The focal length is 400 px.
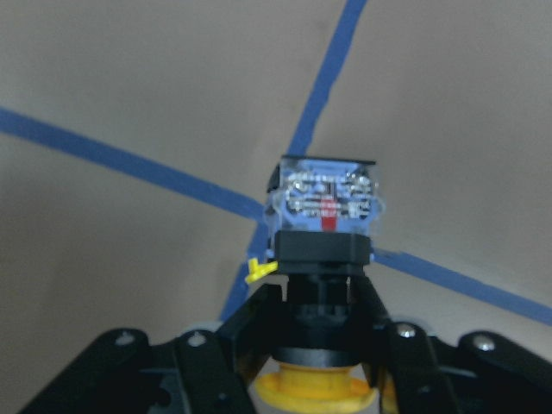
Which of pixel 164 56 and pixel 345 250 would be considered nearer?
pixel 345 250

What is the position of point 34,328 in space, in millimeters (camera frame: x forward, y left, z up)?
(180, 112, -55)

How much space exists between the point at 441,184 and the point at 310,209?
0.109m

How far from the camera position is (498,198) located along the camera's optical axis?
0.718ft

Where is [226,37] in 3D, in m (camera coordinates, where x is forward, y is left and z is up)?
(0.197, 0.028, 0.082)

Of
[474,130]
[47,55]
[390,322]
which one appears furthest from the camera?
[474,130]

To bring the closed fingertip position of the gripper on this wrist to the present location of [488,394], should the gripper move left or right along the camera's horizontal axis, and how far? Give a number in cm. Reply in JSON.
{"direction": "right", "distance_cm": 3.9}

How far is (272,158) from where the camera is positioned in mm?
197

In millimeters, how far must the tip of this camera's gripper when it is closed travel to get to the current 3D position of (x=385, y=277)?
64

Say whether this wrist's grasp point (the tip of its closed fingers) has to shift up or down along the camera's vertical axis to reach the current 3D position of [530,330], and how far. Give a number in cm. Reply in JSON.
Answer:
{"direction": "down", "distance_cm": 3.0}

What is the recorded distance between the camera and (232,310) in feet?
0.637

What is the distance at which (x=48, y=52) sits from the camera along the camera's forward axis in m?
0.184

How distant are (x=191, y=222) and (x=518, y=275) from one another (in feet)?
0.583

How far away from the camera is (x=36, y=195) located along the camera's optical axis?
0.182 m

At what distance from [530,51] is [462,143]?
6.8cm

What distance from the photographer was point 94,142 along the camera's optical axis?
18.6cm

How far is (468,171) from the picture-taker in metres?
0.216

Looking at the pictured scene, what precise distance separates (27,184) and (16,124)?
0.027 m

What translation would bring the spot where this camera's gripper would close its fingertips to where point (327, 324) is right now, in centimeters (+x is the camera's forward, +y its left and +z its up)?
(-3.5, -0.2, 0.2)

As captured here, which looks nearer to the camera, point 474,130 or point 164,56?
point 164,56

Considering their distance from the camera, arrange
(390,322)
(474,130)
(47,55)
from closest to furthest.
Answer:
(390,322) → (47,55) → (474,130)

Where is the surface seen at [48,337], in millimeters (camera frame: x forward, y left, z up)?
(181, 106, -59)

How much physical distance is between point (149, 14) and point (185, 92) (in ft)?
0.135

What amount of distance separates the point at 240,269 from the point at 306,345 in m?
0.080

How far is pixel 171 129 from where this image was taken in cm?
19.0

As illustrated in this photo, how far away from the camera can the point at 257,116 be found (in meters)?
0.197

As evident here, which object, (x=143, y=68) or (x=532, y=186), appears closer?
(x=143, y=68)
